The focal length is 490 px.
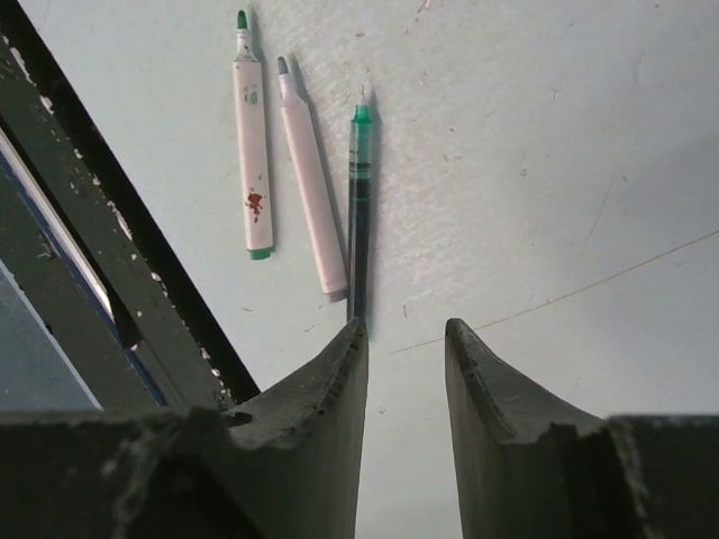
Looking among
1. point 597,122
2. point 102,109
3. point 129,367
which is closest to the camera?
point 597,122

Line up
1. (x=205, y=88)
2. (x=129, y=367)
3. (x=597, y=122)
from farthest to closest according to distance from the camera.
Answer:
(x=129, y=367), (x=205, y=88), (x=597, y=122)

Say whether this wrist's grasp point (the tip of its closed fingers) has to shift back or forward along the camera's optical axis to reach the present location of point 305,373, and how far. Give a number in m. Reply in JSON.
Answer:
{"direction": "back", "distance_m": 0.047}

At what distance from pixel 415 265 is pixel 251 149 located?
0.304 feet

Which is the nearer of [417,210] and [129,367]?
[417,210]

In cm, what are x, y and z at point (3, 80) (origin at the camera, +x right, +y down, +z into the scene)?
(-20.2, -10.8, 29.5)

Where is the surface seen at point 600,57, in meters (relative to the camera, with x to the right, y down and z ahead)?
(0.085, -0.075, 0.163)

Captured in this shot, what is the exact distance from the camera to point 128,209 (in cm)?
29.3

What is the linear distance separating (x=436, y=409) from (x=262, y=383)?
4.24 inches

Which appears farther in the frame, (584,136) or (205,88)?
(205,88)

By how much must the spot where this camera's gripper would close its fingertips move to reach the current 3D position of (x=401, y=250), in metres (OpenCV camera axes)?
(0.006, -0.027, 0.074)

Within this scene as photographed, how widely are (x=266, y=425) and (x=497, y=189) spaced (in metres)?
0.151

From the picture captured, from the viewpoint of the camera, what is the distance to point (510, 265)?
203mm

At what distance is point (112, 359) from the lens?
1.107 ft

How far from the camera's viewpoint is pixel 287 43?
21.3 centimetres

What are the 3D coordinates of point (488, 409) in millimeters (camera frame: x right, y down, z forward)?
(21, 23, 77)

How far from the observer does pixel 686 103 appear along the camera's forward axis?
15.6cm

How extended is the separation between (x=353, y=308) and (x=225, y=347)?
0.102 meters

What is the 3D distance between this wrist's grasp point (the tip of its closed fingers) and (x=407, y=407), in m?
0.118

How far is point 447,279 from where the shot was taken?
21.8 centimetres

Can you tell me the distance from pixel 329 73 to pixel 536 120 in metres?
0.090

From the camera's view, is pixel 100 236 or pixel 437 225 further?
pixel 100 236

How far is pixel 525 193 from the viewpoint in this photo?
190mm

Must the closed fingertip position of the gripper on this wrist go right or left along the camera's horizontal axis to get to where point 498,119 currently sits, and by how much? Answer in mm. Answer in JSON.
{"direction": "right", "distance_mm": 40}

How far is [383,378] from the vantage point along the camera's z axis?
25.3 cm

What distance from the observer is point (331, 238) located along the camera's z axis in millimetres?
230

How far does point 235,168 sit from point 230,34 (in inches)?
2.41
